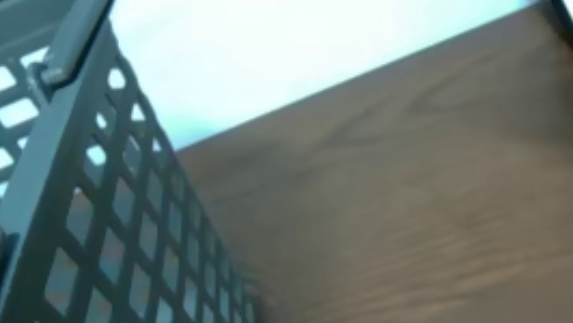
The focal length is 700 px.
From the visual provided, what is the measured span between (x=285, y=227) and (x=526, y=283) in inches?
8.72

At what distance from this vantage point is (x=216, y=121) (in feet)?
2.53

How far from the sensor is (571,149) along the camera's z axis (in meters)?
0.52

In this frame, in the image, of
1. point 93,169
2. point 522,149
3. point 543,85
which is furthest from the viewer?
point 543,85

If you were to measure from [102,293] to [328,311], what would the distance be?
10.32 inches

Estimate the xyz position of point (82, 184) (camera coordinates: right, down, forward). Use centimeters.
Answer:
(-7.8, 0.9, 28.2)

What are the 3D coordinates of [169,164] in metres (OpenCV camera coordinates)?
(-0.063, 0.003, 0.393)

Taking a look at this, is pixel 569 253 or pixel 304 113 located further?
pixel 304 113

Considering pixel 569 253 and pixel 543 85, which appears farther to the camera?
pixel 543 85

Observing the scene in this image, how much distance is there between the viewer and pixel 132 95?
369 millimetres

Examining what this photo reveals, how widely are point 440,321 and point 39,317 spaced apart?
0.969ft

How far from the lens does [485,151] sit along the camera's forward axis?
1.853 ft

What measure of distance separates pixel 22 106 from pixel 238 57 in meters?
0.31

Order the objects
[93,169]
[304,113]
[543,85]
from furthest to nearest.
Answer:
[304,113] > [543,85] > [93,169]

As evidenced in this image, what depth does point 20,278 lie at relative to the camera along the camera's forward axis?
203mm

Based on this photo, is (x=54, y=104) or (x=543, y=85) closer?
(x=54, y=104)

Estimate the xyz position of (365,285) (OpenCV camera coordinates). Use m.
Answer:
(0.058, 0.091, 0.508)

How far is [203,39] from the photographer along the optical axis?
28.38 inches

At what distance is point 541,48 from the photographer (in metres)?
0.64

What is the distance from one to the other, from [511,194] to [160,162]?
0.893 feet

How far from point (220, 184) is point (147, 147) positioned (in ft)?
1.06

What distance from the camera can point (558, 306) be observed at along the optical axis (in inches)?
16.65

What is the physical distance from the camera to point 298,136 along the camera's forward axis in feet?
2.29
